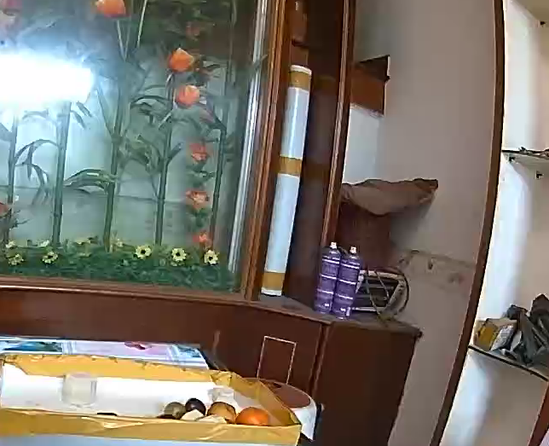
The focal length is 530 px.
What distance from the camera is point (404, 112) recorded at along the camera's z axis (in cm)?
201.1

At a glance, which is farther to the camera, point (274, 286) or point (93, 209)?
point (274, 286)

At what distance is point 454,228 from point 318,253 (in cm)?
48.0

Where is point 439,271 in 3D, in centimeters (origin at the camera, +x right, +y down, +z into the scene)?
(56.4, 13.1, 172.9)

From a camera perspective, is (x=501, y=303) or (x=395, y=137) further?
(x=395, y=137)

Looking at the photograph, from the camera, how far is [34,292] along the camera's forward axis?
4.172ft

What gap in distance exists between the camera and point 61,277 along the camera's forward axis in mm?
1366

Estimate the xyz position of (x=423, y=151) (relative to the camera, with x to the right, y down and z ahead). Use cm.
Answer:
(55.6, -28.8, 189.6)

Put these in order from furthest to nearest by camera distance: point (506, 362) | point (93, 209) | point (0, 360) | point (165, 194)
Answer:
point (165, 194)
point (93, 209)
point (506, 362)
point (0, 360)

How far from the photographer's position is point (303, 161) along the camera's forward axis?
1.840 m

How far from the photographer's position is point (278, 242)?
1.790 m

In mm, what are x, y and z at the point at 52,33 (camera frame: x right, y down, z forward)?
(-576, -580, 1354)

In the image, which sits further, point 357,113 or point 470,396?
point 357,113

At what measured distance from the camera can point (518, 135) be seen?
1305mm

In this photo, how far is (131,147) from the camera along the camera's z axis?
151.2cm

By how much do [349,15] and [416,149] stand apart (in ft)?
1.748

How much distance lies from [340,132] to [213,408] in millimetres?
1351

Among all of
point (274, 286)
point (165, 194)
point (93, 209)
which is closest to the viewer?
point (93, 209)

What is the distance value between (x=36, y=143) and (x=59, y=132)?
0.073 m

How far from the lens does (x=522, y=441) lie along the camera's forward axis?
3.991 ft

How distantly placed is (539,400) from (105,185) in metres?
1.338

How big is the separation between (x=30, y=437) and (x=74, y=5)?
1358 millimetres

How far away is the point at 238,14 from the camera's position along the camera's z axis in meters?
1.644
